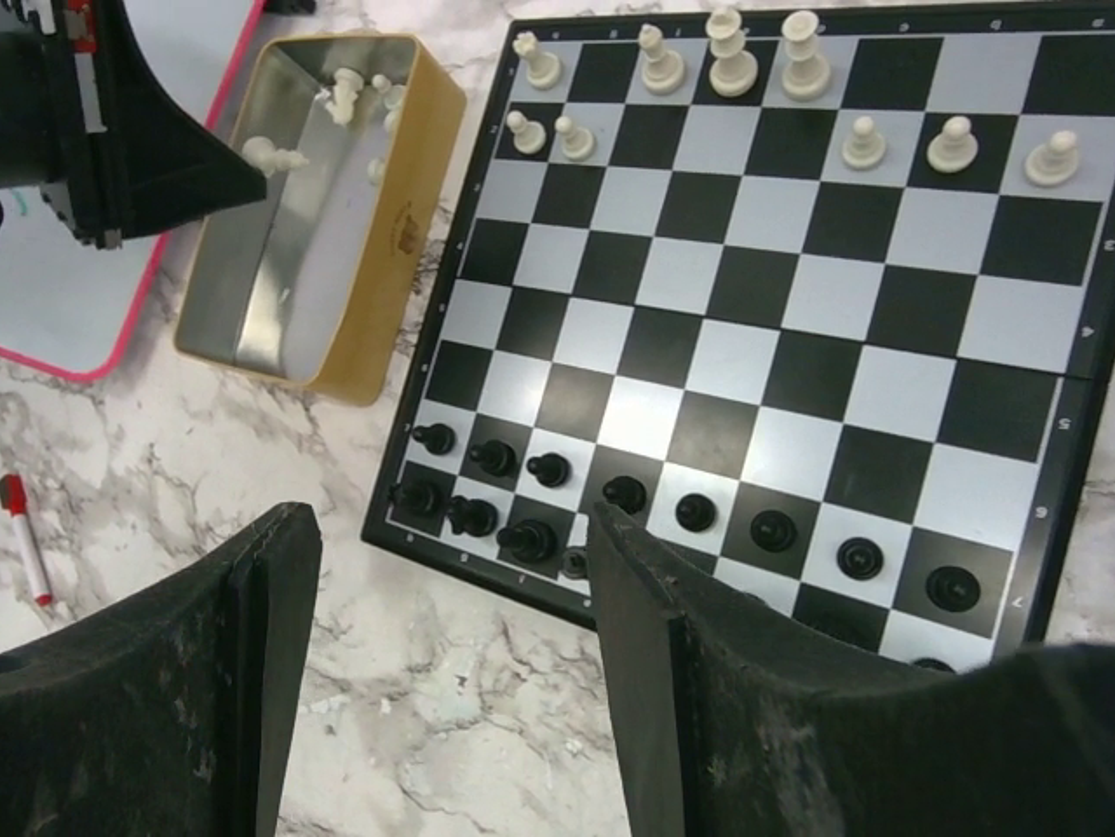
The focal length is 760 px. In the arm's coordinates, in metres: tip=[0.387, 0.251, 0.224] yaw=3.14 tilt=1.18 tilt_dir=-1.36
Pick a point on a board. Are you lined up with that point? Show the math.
Board: at (793, 335)
Where the gripper would land if lowered vertically: (678, 569)
Offset right in the image ≈ 0.055 m
Offset up in the image ≈ 0.090 m
Image right, in the arm's axes = (cos(yaw), sin(yaw)) = (cos(3.14), sin(3.14)) = (-1.000, 0.002)
Image up, in the arm's axes = (-sin(yaw), cos(yaw)) = (-0.002, -1.000)
Move = offset right × image right + offset up × image up = 0.055 × (-1.000, 0.002) + 0.090 × (-0.002, -1.000) = (-0.055, -0.090) m
Goal = tip + move = (0.387, 0.251) + (-0.055, -0.090) = (0.332, 0.161) m
Length of the move = √((-0.055)² + (-0.090)²) = 0.105 m
Lined up (within 0.02 m)? 0.105 ≥ 0.02, so no
